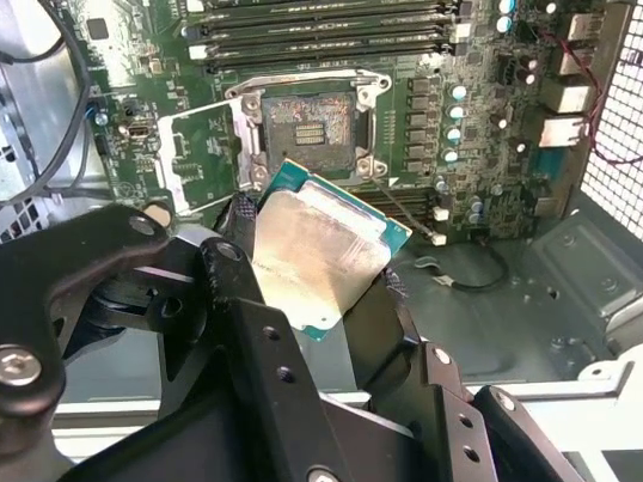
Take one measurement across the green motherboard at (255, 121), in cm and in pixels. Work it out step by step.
Physical size ≈ 28.2 cm
Opposite edges: (93, 121), (553, 121)
Apparent size = 553 - 93 = 460 px
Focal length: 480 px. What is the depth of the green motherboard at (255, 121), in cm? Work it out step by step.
Distance = focal length · physical size / apparent size = 480 · 28.2 / 460 = 29.4 cm
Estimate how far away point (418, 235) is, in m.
0.348
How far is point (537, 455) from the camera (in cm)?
9.6
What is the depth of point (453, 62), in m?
0.282
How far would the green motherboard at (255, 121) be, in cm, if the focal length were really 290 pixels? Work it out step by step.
Distance = focal length · physical size / apparent size = 290 · 28.2 / 460 = 17.8 cm
